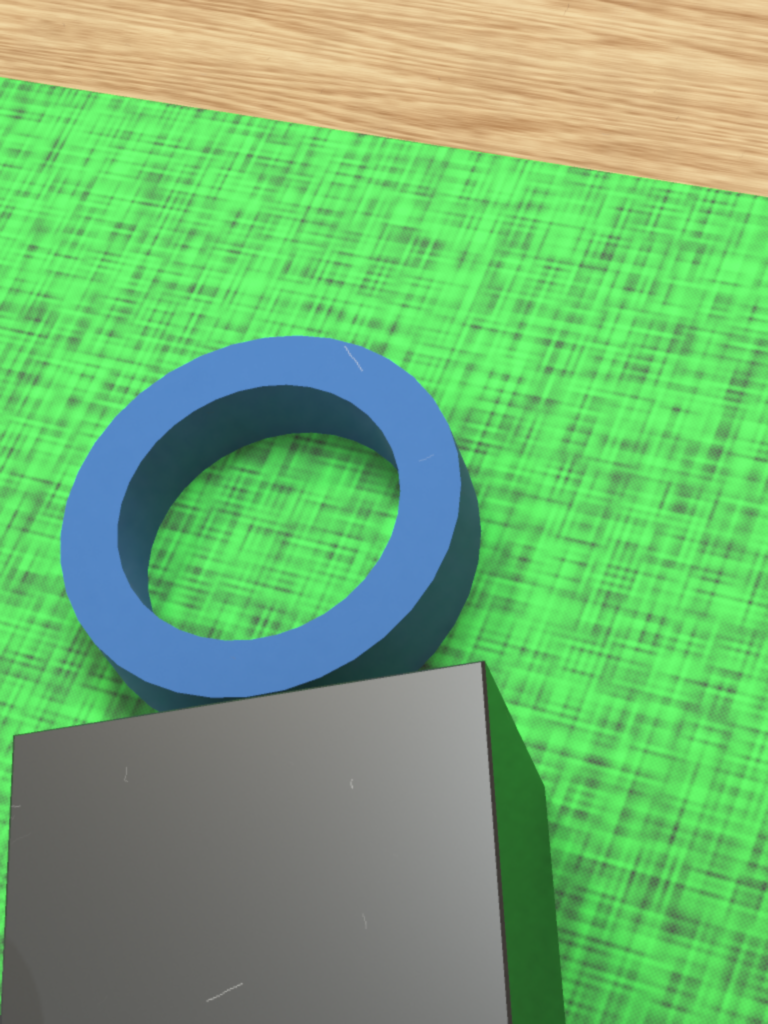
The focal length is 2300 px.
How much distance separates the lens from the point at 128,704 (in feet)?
1.97

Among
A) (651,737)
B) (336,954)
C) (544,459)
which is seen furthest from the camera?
(544,459)

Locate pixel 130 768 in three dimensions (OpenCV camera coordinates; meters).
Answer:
(-0.056, 0.057, 0.509)

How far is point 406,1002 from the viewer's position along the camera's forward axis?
1.525 ft

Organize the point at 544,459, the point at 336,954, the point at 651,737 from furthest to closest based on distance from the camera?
the point at 544,459, the point at 651,737, the point at 336,954

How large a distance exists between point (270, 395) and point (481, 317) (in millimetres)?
65

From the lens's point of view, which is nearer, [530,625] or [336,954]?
[336,954]

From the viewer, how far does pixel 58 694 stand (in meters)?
0.61

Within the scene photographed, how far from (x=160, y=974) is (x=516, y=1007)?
0.07m

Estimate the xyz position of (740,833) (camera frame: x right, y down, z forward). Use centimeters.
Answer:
(8.4, 7.5, 54.0)

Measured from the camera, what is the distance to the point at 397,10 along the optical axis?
156.3cm

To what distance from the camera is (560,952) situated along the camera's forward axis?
1.759 ft

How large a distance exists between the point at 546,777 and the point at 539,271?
0.15 meters

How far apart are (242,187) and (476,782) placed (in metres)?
0.26

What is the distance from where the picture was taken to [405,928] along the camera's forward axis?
0.47 metres

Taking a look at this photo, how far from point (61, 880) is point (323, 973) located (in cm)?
6.5

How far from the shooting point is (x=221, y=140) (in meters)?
0.69

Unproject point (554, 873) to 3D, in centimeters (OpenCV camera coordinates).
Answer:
(4.0, 8.6, 54.7)

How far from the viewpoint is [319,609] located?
60.0cm

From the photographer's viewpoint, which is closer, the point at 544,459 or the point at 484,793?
the point at 484,793

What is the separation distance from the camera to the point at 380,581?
0.57 metres

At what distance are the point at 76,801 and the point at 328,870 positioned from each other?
62mm
